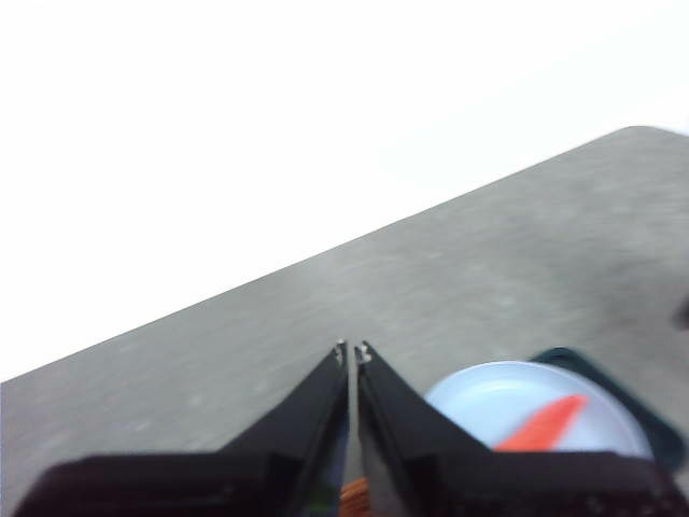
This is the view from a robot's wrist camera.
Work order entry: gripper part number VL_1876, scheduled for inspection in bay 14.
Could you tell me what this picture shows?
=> A dark gripper reaches over a grey surface where a pale round plate holds an orange-red object, with a dark green item partly behind the plate.
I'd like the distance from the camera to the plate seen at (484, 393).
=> 52.5 cm, roughly.
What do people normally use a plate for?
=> A plate is normally used for serving or holding food.
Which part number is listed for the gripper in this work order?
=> The gripper's part number is VL_1876.
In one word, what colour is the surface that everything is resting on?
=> Grey
